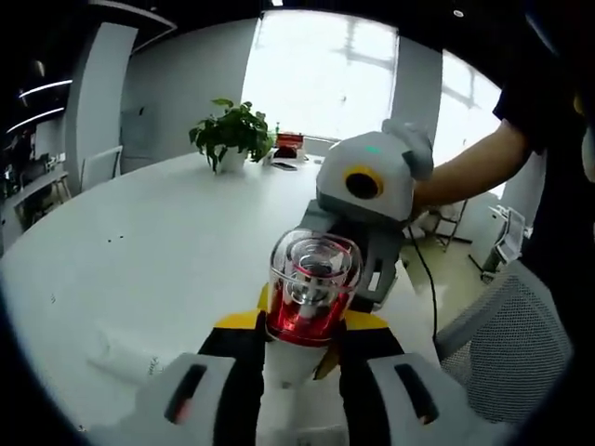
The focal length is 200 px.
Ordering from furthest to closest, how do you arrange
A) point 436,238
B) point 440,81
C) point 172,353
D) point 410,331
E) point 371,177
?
point 436,238, point 440,81, point 410,331, point 172,353, point 371,177

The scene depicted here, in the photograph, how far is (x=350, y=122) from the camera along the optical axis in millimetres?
2074

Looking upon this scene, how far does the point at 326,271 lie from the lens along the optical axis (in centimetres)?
8.5

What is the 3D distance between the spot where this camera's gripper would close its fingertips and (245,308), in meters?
0.146

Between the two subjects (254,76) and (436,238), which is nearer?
(254,76)

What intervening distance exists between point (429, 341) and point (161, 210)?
0.635 m

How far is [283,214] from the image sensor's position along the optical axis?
0.509 metres

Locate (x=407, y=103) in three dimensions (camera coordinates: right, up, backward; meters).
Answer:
(1.288, 1.442, -1.812)

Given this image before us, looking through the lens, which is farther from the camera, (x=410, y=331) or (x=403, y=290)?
(x=403, y=290)

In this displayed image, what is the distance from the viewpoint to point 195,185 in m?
0.623

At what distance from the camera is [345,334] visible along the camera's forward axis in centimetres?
8.1

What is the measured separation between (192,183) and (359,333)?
0.732m

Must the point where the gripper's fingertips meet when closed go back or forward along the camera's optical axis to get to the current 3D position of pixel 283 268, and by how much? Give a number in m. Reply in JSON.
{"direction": "back", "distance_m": 0.037}

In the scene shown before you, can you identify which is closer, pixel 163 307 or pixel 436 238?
pixel 163 307

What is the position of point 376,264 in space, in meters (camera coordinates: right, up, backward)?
(0.059, -0.033, -0.144)

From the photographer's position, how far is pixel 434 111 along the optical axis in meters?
1.785

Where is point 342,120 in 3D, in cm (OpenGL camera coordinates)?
(48.5, 120.8, -207.5)

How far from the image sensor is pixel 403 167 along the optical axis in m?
0.108

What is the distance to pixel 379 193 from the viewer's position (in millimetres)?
120

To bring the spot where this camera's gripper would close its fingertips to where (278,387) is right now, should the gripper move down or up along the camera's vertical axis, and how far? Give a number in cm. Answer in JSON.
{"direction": "down", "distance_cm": 11.2}

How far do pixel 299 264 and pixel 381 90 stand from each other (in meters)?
2.573

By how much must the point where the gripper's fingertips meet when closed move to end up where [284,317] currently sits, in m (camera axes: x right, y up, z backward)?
(-0.006, 0.004, 0.037)

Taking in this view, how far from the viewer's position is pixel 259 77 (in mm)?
1885

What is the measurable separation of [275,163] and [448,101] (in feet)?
8.284

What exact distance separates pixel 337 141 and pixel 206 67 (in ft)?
6.653

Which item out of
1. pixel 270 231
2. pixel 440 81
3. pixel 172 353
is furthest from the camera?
pixel 440 81

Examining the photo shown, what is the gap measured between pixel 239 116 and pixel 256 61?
1.897 m
